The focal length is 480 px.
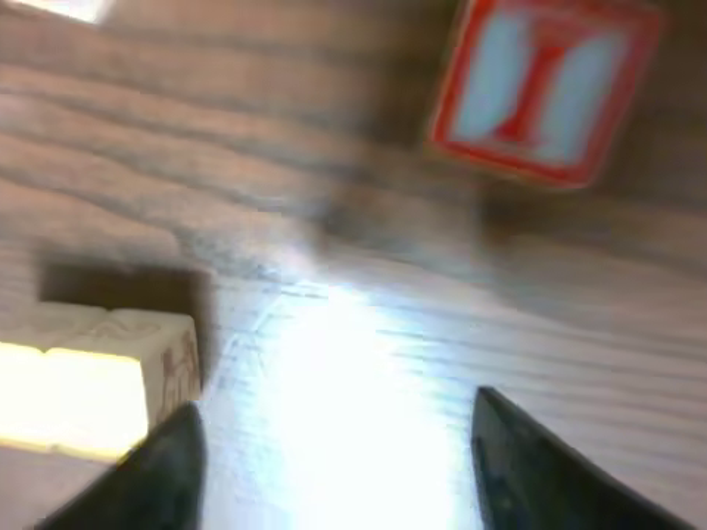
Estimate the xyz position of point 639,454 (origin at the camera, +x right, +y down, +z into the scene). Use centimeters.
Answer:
(7.6, 5.0, 13.2)

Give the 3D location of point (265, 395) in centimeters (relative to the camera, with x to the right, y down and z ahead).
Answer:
(-2.7, 4.0, 14.7)

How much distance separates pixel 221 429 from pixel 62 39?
0.125 meters

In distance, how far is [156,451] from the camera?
72 mm

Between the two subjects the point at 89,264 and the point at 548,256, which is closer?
the point at 548,256

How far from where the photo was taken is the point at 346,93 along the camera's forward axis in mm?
118

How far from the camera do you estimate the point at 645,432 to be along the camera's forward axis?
5.10 inches

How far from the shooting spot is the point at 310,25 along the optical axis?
115 millimetres

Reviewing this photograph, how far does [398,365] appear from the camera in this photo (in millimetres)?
137

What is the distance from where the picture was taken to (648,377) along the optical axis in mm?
125

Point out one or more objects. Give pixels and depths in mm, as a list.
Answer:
- red-lettered cube (542, 89): 84 mm

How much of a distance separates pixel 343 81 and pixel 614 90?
0.198 feet

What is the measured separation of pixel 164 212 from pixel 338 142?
0.182 feet

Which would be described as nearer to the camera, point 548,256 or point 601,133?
point 601,133

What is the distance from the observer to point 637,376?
4.96 inches

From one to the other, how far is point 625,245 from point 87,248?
0.492ft

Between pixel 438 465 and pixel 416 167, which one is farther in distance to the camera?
pixel 438 465

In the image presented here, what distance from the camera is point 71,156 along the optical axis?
136 mm
